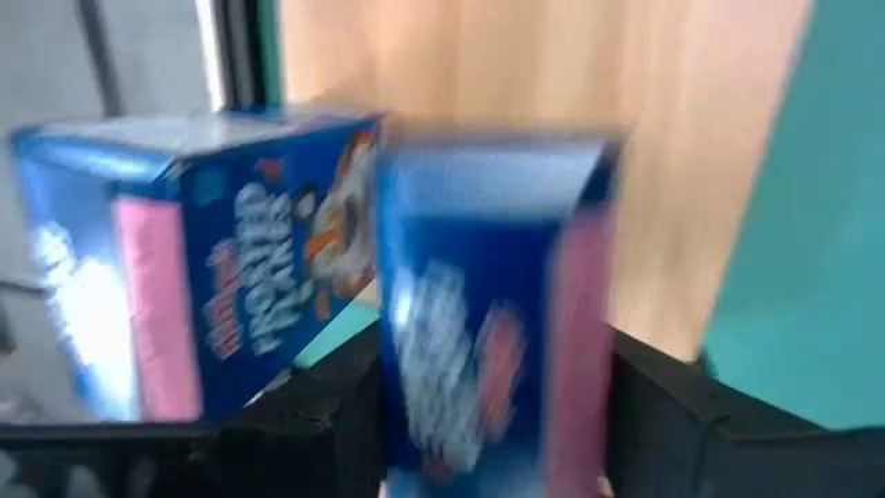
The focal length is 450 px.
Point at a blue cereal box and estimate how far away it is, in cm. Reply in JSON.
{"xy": [492, 201], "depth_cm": 6.7}
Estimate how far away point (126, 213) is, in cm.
8.7
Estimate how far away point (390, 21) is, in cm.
17.7
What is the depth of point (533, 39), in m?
0.17
